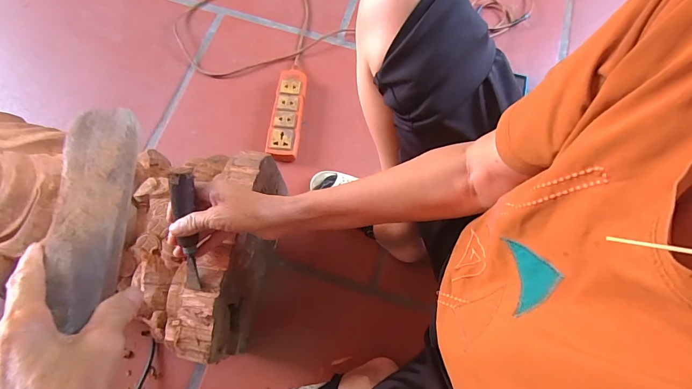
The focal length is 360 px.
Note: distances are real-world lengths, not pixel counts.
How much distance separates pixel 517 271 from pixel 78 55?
37.63 inches

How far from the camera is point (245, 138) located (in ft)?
2.505

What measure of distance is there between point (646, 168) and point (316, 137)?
622 mm

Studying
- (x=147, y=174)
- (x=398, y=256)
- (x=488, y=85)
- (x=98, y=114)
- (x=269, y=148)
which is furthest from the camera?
(x=269, y=148)

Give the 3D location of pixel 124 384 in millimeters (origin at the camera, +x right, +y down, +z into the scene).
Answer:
(-368, 316, 598)

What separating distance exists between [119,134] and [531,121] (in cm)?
35.1

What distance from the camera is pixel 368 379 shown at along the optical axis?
534mm

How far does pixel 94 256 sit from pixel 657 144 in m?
0.370

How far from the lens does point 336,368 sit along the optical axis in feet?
2.036

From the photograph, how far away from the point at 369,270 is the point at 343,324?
105mm

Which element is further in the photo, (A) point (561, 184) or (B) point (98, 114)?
(B) point (98, 114)

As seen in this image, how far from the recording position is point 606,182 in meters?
0.225

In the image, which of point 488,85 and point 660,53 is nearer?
point 660,53

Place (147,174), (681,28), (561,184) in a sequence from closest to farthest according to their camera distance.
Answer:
(681,28)
(561,184)
(147,174)

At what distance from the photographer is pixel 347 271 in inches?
26.01

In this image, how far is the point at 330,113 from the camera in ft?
2.581

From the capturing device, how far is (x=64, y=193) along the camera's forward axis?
28.5 cm

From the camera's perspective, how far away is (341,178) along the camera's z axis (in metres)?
0.704

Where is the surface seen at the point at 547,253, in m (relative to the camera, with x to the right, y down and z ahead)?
(0.154, 0.045, 0.276)

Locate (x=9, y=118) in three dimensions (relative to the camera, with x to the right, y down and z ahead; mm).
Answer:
(-550, -125, 590)

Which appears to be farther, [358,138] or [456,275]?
[358,138]

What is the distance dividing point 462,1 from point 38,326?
431mm

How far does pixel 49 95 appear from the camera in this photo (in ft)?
2.531
